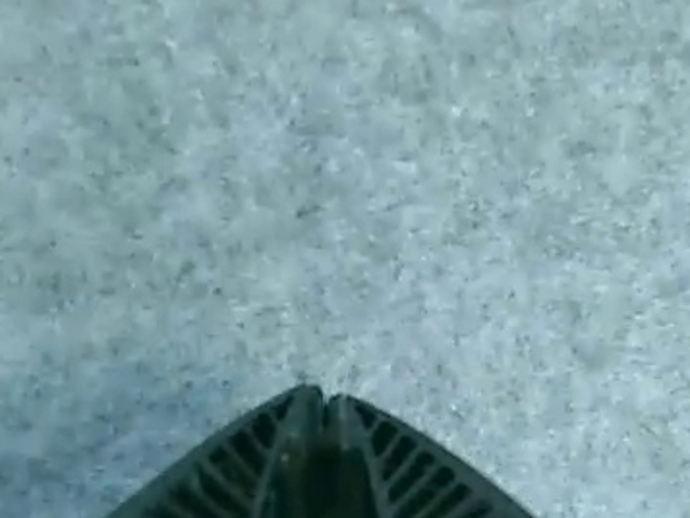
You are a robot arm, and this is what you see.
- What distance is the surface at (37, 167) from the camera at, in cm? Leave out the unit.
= 17.5
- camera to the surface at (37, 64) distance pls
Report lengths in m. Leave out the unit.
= 0.177
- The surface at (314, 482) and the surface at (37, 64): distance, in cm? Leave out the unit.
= 10.6
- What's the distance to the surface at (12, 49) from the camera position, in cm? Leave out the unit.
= 17.7
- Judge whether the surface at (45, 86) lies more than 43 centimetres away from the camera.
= No
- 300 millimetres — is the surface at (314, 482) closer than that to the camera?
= Yes
